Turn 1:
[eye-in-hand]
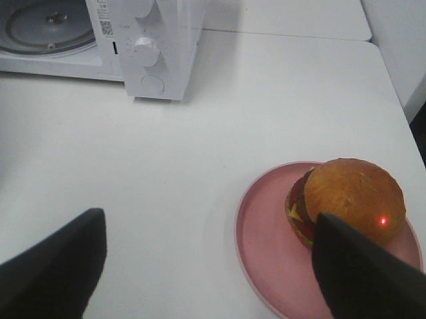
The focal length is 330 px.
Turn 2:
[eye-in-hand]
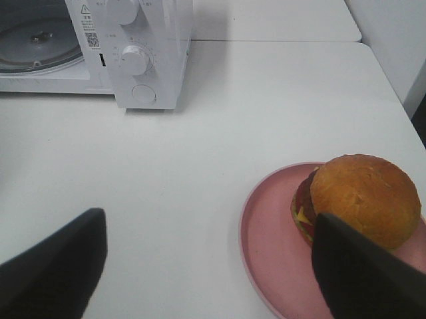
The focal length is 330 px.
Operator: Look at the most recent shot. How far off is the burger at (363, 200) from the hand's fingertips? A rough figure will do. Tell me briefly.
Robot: 22 cm away.
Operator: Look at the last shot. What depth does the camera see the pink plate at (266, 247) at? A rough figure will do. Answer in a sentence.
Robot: Its depth is about 36 cm.
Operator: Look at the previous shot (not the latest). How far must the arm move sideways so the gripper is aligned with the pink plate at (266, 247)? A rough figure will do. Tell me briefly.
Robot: 6 cm right.
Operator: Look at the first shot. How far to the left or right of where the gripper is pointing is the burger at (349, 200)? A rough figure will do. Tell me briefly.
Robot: 13 cm right to line up with the burger at (349, 200).
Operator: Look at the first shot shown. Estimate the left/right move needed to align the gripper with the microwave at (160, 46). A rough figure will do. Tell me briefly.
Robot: 7 cm left.
